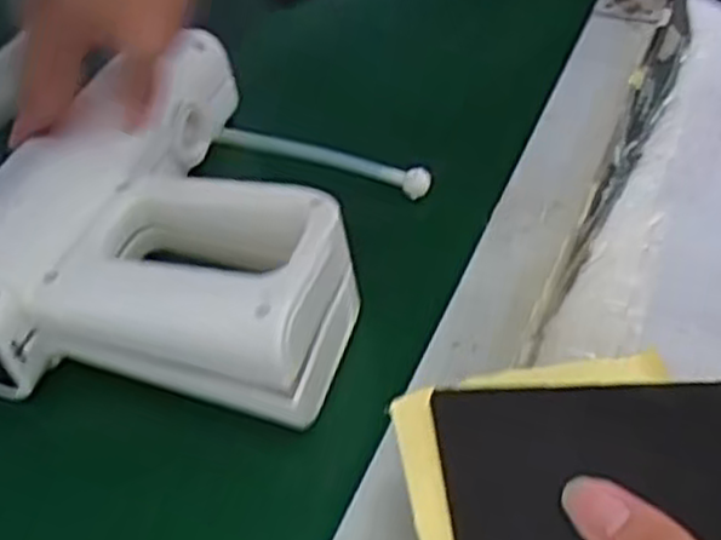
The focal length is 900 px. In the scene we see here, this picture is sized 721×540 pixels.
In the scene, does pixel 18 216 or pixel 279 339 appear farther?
pixel 18 216

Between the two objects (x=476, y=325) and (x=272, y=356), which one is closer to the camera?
(x=272, y=356)

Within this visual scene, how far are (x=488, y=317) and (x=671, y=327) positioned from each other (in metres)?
0.08

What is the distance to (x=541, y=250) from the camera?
0.41 m

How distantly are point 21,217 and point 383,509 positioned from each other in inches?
7.84

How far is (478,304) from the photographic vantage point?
392 mm

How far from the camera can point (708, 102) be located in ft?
1.50

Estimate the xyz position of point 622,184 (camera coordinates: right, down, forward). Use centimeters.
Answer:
(12.5, -4.1, 42.5)

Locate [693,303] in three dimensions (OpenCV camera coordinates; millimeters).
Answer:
(143, 14, 377)

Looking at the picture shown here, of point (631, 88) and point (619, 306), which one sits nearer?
point (619, 306)

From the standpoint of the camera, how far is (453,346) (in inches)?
14.83

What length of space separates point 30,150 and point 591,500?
0.959ft

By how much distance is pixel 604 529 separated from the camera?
0.26m

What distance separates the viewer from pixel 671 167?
1.398 ft

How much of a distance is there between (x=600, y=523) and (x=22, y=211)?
0.898 ft

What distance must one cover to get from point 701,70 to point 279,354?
29.1cm

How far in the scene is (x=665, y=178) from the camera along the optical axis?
422 millimetres

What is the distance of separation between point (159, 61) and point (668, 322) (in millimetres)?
247

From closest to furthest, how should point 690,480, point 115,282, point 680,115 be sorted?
point 690,480 < point 115,282 < point 680,115

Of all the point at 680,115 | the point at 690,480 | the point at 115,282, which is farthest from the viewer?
the point at 680,115

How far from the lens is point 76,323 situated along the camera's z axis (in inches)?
14.49

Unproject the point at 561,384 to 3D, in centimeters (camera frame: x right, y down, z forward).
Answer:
(6.9, 3.9, 30.2)

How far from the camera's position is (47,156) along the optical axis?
419mm
